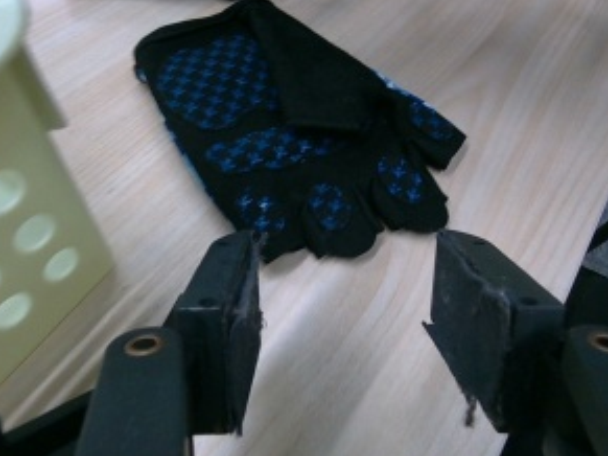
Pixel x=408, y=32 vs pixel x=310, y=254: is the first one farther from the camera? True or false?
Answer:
true
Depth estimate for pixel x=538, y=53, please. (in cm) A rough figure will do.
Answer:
~20 cm
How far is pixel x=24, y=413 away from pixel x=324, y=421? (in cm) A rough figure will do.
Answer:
~8 cm
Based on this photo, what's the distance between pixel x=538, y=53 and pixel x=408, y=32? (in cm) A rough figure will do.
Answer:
~6 cm
